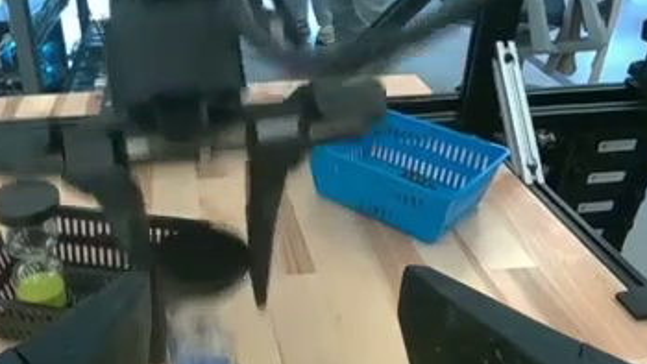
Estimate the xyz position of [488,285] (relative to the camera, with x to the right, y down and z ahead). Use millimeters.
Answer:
(125, 80, 487)

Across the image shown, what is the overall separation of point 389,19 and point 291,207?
0.220m

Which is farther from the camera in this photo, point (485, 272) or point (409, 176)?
point (409, 176)

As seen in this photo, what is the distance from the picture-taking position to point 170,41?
0.701ft

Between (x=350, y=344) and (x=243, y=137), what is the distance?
0.693 feet

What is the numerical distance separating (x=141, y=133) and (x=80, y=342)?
196 mm

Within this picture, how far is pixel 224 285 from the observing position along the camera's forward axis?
25.6cm

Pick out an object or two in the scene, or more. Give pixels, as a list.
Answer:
- black mesh basket (4,274)

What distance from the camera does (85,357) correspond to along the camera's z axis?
2.63 inches

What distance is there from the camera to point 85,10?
283.5 cm

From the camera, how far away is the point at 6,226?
1.180ft

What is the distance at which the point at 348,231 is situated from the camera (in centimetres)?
53.5

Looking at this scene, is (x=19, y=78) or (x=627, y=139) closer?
(x=627, y=139)

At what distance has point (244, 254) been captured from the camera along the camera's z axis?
0.271 m

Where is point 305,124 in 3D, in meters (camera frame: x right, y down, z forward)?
(-0.008, -0.025, 0.266)

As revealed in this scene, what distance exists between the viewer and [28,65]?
1.817 m

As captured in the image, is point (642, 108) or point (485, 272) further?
point (642, 108)

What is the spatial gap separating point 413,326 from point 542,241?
0.472m
